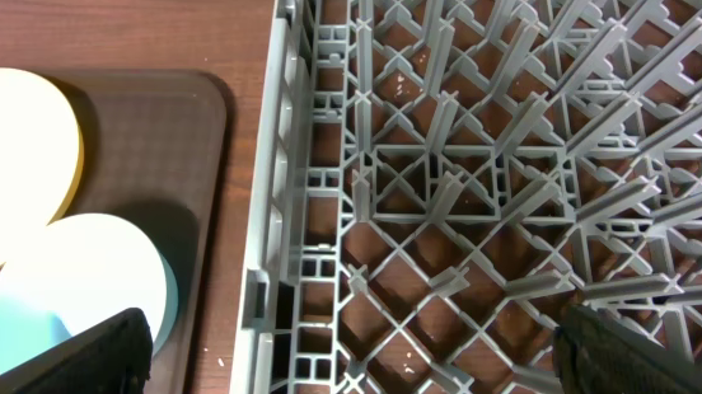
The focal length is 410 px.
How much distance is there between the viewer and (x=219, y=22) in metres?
0.381

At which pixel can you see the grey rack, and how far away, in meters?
(477,181), 0.299 meters

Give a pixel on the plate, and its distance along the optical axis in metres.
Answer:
(0, 155), 0.344 metres

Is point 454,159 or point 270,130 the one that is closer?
point 270,130

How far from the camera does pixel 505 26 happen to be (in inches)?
13.06

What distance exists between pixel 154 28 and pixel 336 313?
0.312 m

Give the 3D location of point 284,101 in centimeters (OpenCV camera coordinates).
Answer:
(-4.4, -6.3, 26.9)

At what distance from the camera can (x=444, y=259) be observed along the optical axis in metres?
0.302

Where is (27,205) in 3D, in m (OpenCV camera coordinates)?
(-0.263, 0.007, 0.329)

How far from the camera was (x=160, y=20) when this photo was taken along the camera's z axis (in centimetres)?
38.5

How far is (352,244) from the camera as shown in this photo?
0.307m

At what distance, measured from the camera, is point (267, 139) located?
23.6 centimetres

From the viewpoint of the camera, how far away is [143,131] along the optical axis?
34.8 centimetres

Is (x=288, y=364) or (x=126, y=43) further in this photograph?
(x=126, y=43)

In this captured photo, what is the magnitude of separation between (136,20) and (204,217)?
0.216m

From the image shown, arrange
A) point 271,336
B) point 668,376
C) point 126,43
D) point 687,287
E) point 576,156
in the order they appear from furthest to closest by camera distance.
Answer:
point 126,43 > point 576,156 > point 687,287 > point 271,336 > point 668,376

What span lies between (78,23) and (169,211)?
0.733ft

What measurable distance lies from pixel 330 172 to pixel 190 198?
4.53 inches

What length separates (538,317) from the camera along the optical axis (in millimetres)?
280
